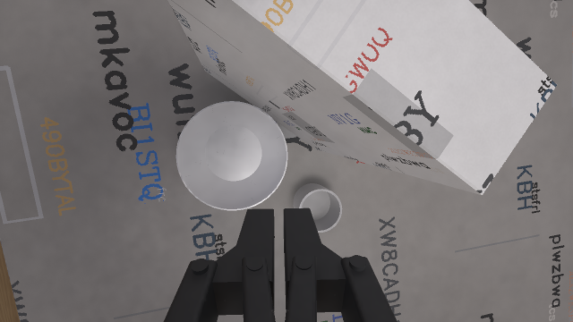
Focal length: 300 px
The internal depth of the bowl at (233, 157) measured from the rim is 3.8cm.
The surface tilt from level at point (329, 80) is 89°.
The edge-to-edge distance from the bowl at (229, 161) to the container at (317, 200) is 2.9cm.
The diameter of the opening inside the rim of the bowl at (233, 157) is 9.6cm.
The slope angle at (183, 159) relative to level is 70°.
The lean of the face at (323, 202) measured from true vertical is 90°.
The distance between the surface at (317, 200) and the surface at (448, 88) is 23.5cm.
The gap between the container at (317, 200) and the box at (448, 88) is 3.6cm.
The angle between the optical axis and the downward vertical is 12°.
